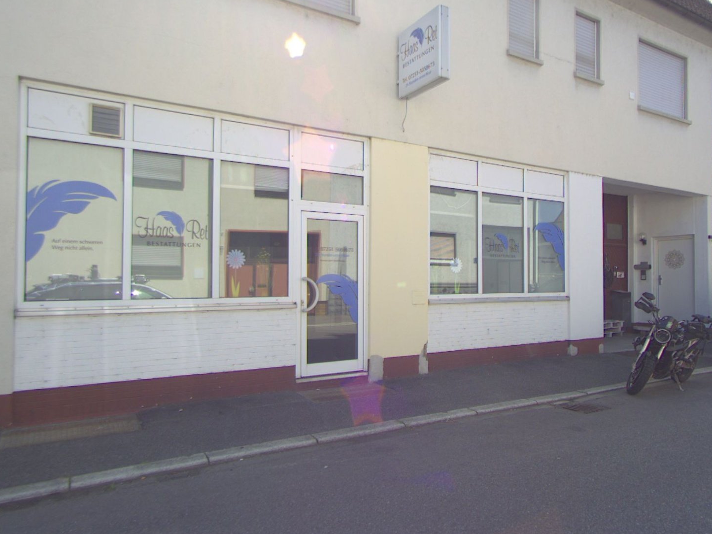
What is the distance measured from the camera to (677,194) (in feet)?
39.3

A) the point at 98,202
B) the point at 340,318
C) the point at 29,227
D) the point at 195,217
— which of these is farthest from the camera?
the point at 340,318

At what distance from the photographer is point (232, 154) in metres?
5.91

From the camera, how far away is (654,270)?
12.6 meters

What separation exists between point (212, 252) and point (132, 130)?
5.12 feet

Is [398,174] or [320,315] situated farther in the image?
[320,315]

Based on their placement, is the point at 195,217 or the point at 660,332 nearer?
the point at 195,217

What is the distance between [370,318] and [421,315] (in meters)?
0.91

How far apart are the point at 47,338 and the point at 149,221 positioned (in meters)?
1.53

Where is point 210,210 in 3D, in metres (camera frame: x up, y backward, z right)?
(0.64, -5.76, -1.74)

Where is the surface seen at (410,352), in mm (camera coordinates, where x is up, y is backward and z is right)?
(-1204, -7098, 794)

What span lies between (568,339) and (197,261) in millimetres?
6744

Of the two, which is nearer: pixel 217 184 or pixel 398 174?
pixel 217 184

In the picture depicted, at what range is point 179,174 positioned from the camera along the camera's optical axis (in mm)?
5635

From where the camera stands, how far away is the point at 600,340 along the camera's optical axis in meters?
10.8

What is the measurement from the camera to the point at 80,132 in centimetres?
511

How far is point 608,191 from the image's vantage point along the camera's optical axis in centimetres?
1261

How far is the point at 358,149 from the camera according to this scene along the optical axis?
6866 mm

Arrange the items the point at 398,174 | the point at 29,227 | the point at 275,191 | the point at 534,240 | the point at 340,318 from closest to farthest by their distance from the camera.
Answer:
1. the point at 29,227
2. the point at 275,191
3. the point at 398,174
4. the point at 534,240
5. the point at 340,318

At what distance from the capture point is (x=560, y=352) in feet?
29.3

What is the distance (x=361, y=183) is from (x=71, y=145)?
3.52 m

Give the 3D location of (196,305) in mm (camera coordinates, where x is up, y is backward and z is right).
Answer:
(-432, -5690, -1866)

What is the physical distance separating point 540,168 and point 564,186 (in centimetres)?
71
